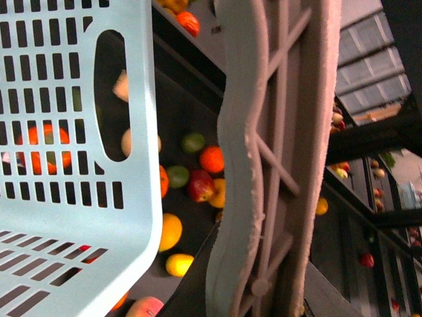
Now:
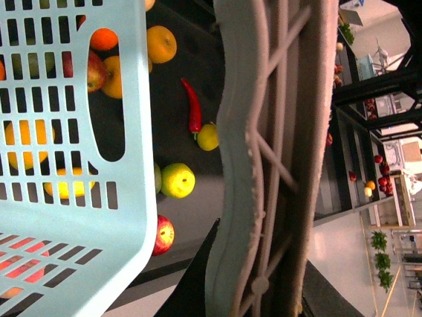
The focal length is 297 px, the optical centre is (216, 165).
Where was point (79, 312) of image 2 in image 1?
moved
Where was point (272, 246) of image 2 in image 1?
on the gripper
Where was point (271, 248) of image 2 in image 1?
on the gripper
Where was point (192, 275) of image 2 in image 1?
on the gripper
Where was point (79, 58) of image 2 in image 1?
moved
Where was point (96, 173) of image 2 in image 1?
moved
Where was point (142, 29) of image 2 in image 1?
moved
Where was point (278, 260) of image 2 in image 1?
on the gripper
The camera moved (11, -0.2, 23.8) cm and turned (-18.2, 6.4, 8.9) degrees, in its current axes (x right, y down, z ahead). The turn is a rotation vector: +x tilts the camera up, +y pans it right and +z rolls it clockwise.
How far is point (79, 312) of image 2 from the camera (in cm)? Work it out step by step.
In image 1: it moved, so can't triangulate
Estimated depth ≈ 17.3 cm
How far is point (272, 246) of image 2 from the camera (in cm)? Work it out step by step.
In image 1: it moves with the camera, so can't triangulate
Estimated depth ≈ 6.8 cm
